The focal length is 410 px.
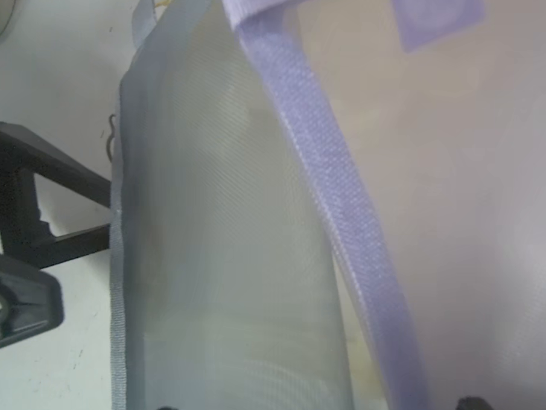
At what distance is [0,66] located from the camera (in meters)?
0.369

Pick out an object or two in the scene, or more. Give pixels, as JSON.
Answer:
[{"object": "lilac pouch", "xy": [530, 133]}, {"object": "grey pouch", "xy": [228, 259]}]

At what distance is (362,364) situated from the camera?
0.118m

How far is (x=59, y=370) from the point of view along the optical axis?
21.4 centimetres

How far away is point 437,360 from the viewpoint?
0.105 m

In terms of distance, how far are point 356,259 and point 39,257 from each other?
6.08 inches

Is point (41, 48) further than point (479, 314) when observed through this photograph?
Yes

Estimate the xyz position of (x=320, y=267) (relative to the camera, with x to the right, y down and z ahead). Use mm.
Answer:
(16, 19, 129)

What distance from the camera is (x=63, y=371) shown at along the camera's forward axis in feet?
0.695

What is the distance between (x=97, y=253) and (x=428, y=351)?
172mm

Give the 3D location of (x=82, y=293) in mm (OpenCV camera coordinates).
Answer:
(-98, 43, 216)

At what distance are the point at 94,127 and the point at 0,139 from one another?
6.6 centimetres

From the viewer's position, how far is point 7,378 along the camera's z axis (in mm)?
246

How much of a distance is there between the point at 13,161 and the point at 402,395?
180 millimetres

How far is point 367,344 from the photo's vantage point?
109mm

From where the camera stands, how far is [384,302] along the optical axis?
0.111 m
